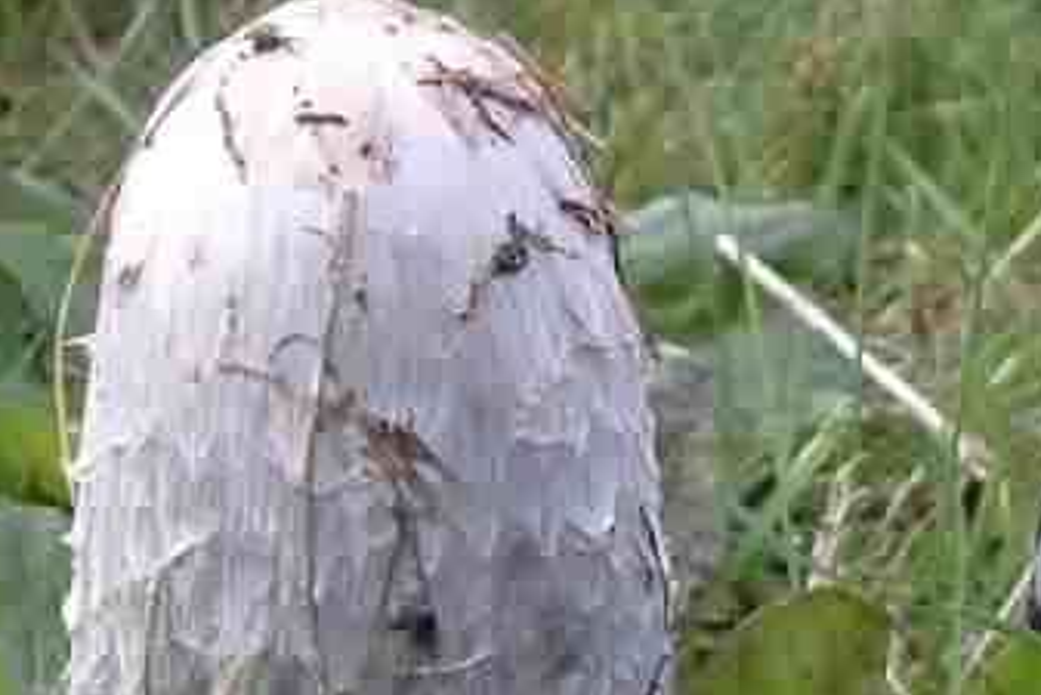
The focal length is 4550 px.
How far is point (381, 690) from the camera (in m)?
0.385
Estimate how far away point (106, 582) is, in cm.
39.1
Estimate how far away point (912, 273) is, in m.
0.650
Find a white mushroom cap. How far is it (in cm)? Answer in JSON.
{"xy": [369, 517], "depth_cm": 38.1}
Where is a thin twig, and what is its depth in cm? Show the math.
Pixel: (857, 353)
Edges: (718, 239), (993, 471)
Apparent size = √((993 - 718)² + (471 - 239)²) = 360 px
Actual size ≈ 4.6 cm
Depth = focal length × actual size / apparent size = 4550 × 4.6 / 360 = 58.1 cm
